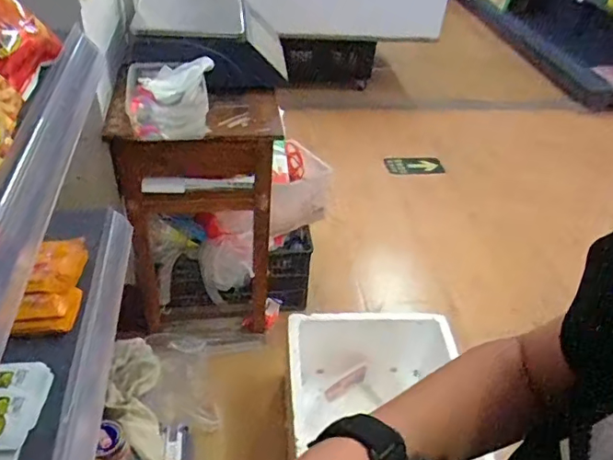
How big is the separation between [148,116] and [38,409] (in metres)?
0.697

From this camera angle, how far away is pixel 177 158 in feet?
3.994

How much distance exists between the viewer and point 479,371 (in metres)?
0.394

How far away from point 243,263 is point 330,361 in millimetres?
432

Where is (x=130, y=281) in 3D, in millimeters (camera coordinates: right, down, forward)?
(-516, 150, 1511)

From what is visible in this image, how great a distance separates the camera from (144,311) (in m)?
1.554

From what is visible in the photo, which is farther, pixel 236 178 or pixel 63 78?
pixel 236 178

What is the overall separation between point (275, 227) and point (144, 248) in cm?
42.7

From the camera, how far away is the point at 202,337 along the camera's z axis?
5.465 feet

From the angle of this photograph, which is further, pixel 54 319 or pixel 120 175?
pixel 120 175

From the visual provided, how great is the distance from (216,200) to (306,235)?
0.487 meters

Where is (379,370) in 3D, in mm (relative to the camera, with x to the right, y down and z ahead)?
(243, 466, 1713)

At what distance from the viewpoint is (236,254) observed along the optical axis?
1489mm

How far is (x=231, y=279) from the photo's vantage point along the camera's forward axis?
152.7 centimetres

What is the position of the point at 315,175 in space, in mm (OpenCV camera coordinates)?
(30, -188, 1767)

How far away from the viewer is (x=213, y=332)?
5.541 ft

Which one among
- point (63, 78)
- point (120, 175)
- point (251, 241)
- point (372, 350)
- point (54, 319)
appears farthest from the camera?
point (372, 350)

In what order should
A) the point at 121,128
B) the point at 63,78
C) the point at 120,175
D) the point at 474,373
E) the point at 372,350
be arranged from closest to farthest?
the point at 474,373, the point at 63,78, the point at 121,128, the point at 120,175, the point at 372,350

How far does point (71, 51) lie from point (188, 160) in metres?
0.662

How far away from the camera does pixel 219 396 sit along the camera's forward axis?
1511 millimetres

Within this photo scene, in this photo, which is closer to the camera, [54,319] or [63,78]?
[63,78]

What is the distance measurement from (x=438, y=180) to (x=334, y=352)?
1405mm

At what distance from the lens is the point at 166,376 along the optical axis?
143.6cm
